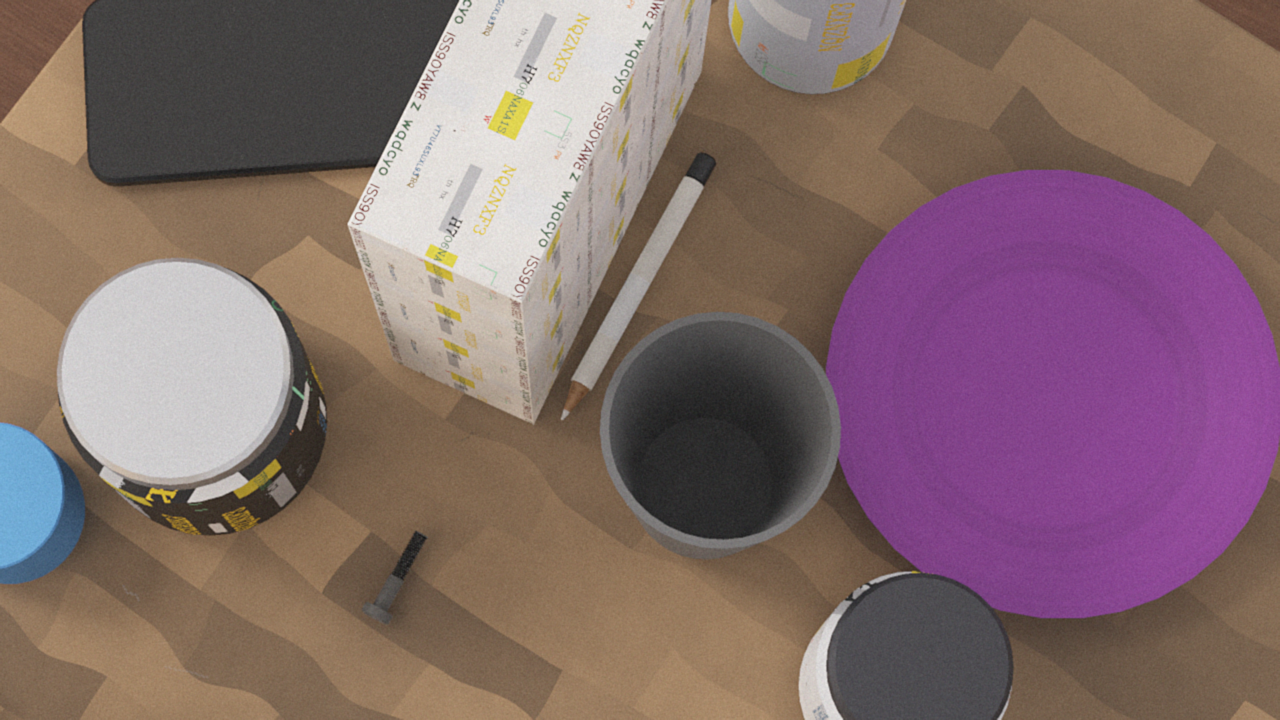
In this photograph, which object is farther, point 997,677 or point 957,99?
point 957,99

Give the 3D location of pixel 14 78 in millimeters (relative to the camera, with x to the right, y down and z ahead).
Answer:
(-403, -181, 1630)

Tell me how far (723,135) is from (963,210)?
0.099 metres

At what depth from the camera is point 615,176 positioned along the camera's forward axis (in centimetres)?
86.7

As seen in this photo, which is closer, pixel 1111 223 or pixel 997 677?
pixel 997 677

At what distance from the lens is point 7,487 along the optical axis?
2.998 ft

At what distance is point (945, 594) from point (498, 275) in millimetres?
199

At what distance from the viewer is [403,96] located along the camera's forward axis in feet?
3.223

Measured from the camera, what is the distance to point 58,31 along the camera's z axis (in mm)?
1637

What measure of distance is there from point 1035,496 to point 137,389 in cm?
33.8

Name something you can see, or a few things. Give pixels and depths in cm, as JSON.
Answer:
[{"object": "phone", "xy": [249, 84], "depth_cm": 98.2}, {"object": "cup", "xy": [719, 433], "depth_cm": 96.1}]

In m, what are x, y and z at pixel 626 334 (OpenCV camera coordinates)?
(-0.005, -0.010, 0.972)

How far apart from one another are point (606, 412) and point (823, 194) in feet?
0.590

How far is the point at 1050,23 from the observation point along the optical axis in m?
1.004

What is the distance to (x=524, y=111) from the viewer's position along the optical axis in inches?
30.90

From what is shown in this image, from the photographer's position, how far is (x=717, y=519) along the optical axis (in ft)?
3.129

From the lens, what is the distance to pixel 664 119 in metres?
0.940

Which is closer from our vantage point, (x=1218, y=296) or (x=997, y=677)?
(x=997, y=677)
